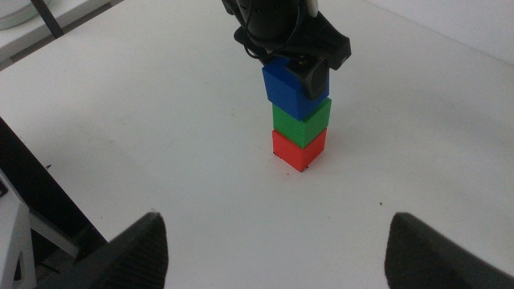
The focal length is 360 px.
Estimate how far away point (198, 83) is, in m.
0.582
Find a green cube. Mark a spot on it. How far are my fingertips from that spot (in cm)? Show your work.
Where the fingertips would meet: at (277, 240), depth ≈ 11.9 cm
Green cube: at (302, 131), depth ≈ 41.1 cm
Ahead = object depth - fingertip depth = 41.1 - 11.9 = 29.2 cm
Right of the fingertips ≈ 4.5 cm
Down from the fingertips ≈ -4.6 cm
Total distance = sqrt(ahead^2 + right^2 + down^2) = sqrt(29.2^2 + 4.5^2 + (-4.6)^2) = 29.9 cm
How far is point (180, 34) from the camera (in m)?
0.650
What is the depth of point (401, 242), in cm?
10.7
